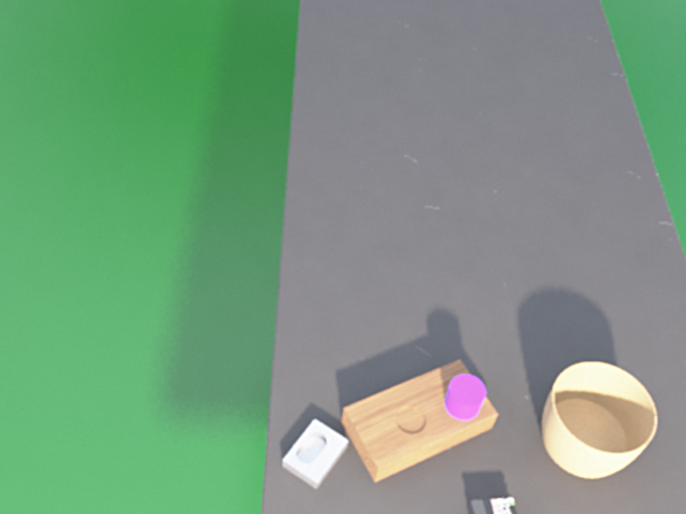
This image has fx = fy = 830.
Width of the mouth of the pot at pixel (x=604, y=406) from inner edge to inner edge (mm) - 112 millimeters
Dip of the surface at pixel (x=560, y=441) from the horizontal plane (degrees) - 87 deg
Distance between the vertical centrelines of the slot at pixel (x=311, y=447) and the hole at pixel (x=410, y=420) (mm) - 113 millimeters
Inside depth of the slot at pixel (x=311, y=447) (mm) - 14 millimeters
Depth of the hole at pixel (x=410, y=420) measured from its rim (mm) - 3 millimeters
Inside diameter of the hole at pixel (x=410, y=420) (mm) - 34 millimeters
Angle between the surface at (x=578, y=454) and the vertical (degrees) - 3 deg
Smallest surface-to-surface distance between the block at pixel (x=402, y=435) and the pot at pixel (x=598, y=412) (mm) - 52 millimeters
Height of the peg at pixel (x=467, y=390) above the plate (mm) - 31 millimeters
